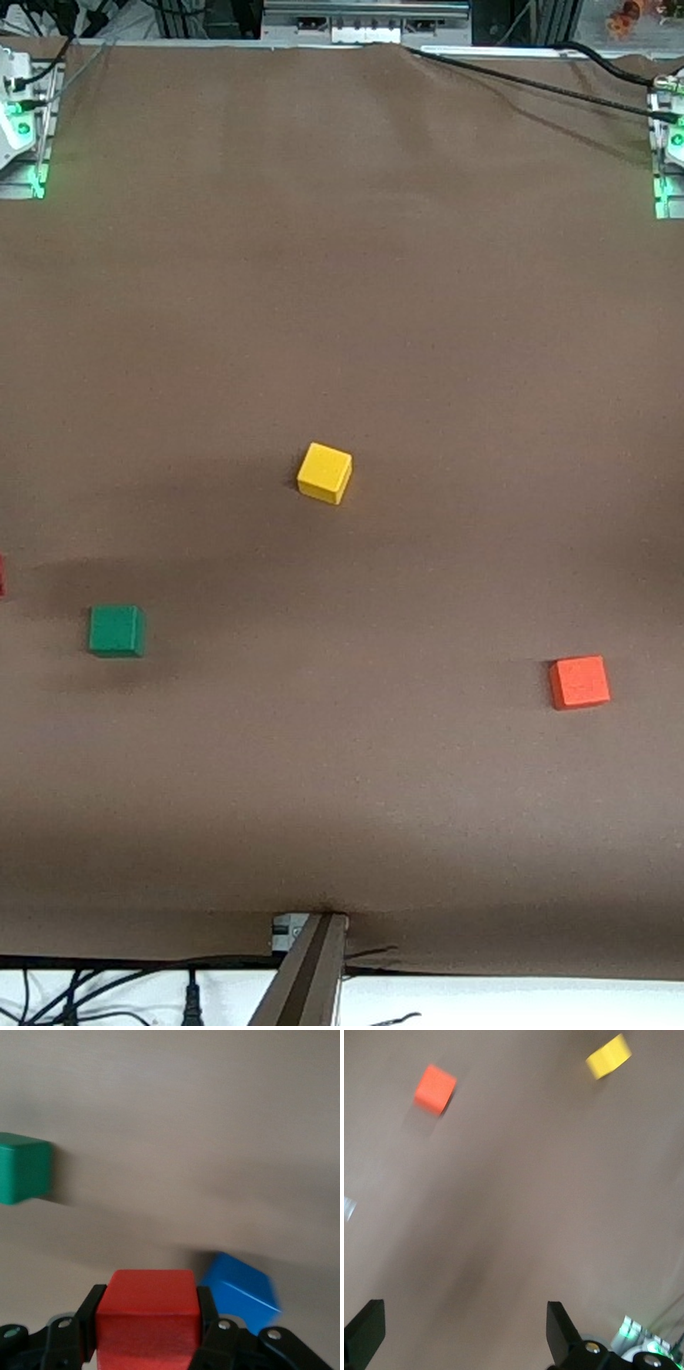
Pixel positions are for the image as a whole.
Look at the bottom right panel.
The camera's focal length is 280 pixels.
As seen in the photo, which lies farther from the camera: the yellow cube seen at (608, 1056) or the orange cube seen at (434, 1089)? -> yellow cube
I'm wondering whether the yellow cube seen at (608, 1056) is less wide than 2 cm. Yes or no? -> no
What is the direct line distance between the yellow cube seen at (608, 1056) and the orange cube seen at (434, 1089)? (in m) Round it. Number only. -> 0.36
